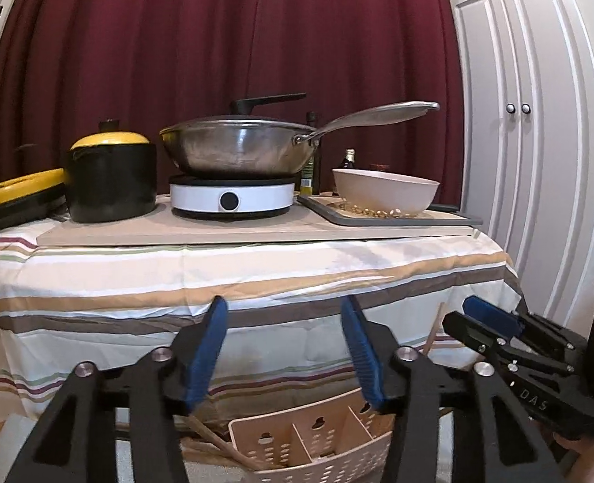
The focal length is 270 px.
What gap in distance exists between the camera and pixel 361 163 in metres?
0.929

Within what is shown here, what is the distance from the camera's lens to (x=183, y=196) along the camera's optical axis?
44.6cm

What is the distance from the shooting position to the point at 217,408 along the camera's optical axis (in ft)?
1.257

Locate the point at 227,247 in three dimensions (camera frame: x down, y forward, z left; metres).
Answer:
(0.009, 0.401, 0.104)

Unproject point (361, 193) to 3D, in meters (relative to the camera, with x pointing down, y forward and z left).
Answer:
(-0.090, 0.497, -0.122)

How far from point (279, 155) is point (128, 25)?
30.78 inches

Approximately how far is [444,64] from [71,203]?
3.833 ft

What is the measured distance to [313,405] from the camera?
0.766 feet

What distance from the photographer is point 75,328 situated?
0.954 feet

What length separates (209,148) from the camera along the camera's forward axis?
0.400 m

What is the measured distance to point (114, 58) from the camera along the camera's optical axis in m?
0.576

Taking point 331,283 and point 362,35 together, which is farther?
point 362,35

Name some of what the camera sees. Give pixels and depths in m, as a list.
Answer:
- striped tablecloth (108, 276): 0.313 m
- grey tray (456, 220): 0.553 m
- white induction hob (232, 198): 0.423 m

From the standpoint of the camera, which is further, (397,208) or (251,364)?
(397,208)

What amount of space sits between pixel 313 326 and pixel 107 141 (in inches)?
18.78

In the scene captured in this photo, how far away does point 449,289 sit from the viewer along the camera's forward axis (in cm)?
45.2

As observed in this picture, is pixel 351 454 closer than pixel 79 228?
Yes

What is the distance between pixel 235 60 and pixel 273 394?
2.946ft
